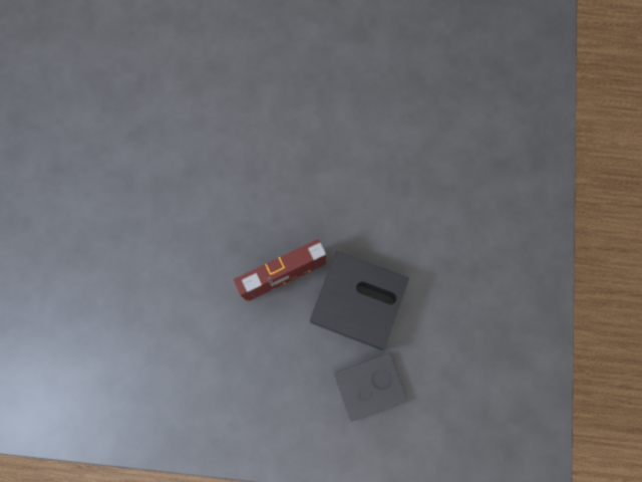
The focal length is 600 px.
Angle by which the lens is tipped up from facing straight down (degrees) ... 13
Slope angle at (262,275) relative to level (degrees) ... 0
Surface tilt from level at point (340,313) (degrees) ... 0
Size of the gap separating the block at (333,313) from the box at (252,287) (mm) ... 12
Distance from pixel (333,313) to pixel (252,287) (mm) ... 145
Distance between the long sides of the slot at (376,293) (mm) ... 22
